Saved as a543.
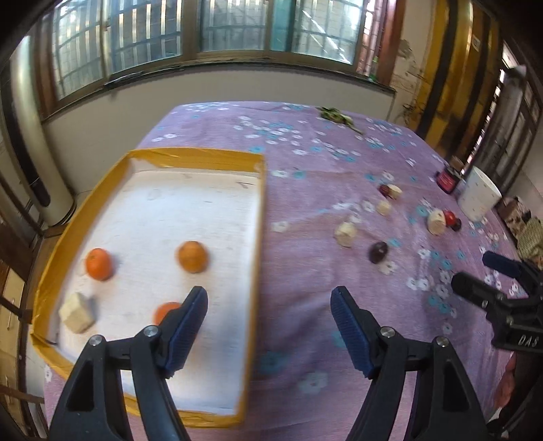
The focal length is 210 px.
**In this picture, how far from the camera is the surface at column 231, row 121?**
I'd say 43.1 cm.

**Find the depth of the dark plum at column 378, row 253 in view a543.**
Depth: 21.5 cm.

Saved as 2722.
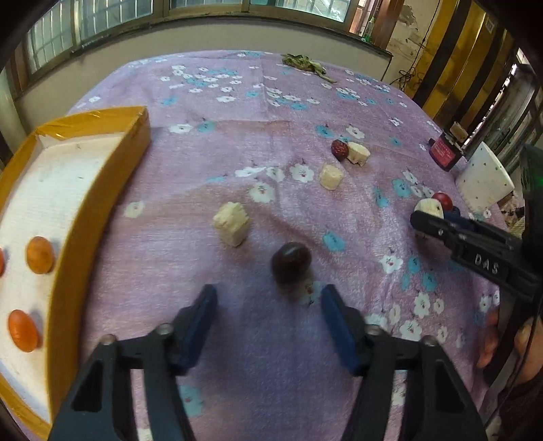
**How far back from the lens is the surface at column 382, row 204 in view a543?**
27.6 cm.

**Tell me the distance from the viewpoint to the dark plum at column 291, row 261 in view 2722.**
The depth is 12.3 cm.

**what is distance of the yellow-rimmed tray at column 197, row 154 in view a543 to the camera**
The camera is 28.2 cm from the yellow-rimmed tray at column 197, row 154 in view a543.

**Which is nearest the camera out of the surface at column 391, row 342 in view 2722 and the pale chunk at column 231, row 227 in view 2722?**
The surface at column 391, row 342 in view 2722 sits closer.

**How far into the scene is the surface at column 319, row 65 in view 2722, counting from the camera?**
Maybe 35.2 cm.

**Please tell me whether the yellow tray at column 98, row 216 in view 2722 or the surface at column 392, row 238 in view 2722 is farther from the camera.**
The surface at column 392, row 238 in view 2722 is deeper.

